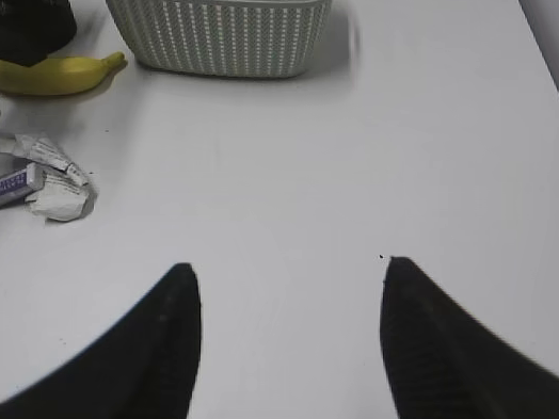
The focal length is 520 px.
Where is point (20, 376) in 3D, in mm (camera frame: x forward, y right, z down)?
(328, -156, 101)

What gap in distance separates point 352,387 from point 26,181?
10.66 inches

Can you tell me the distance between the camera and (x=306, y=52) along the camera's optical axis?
1.537ft

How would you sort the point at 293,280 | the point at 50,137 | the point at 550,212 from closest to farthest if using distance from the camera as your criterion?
the point at 293,280, the point at 550,212, the point at 50,137

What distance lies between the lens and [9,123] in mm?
452

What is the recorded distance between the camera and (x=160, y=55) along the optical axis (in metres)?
0.47

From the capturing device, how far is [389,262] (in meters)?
0.37

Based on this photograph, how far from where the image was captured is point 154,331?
89 millimetres

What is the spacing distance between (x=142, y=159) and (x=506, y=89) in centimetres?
34.2

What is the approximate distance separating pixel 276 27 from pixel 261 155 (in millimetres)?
108

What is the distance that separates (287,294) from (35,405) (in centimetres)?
29.5

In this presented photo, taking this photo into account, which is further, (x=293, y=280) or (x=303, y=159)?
(x=303, y=159)

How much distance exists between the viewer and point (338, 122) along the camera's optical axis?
1.511 feet

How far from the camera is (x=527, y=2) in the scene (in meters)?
0.59

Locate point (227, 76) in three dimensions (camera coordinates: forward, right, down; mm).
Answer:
(486, -48, -124)

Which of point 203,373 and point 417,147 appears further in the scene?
point 417,147

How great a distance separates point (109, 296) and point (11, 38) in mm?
201

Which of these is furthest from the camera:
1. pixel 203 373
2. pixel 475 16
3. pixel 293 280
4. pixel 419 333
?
pixel 475 16

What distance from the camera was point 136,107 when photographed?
46.7 cm

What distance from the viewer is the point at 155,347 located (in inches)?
3.41

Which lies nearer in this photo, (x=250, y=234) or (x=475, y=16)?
(x=250, y=234)

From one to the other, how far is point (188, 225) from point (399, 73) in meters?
0.26

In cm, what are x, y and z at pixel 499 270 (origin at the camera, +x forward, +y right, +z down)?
(37.4, 15.9, 4.4)
